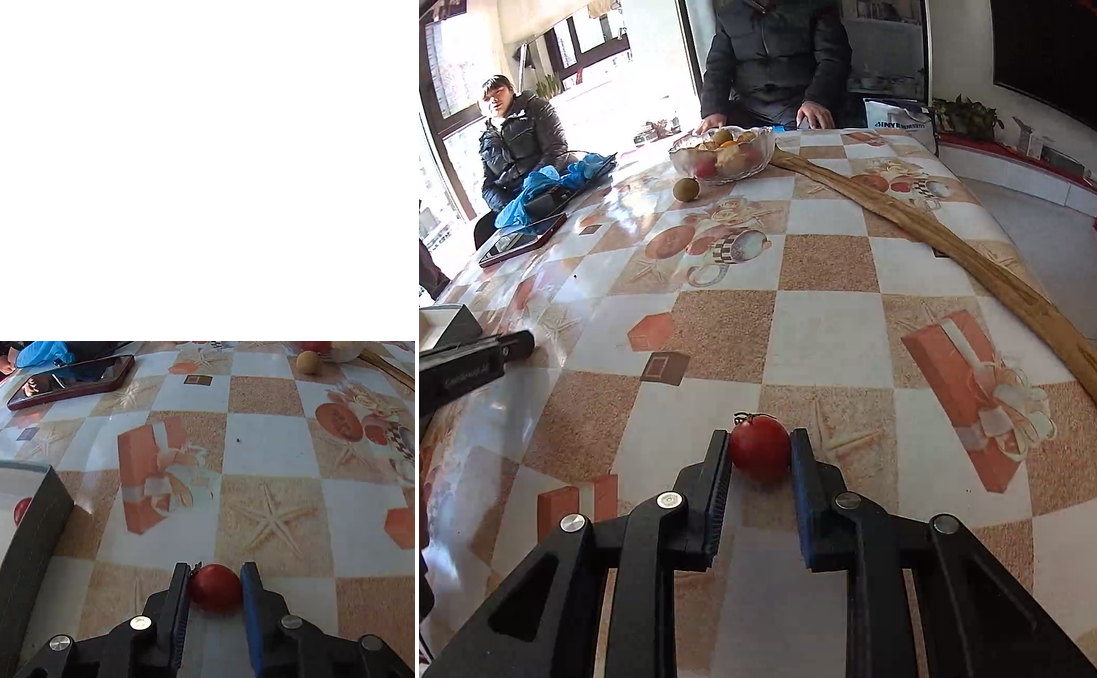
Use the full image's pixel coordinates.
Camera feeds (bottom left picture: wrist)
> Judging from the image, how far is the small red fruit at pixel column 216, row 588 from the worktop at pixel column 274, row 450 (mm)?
~109 mm
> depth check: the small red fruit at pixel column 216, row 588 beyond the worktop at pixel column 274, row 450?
no
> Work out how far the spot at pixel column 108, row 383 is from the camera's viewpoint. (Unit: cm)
Roughly 23.3 cm.
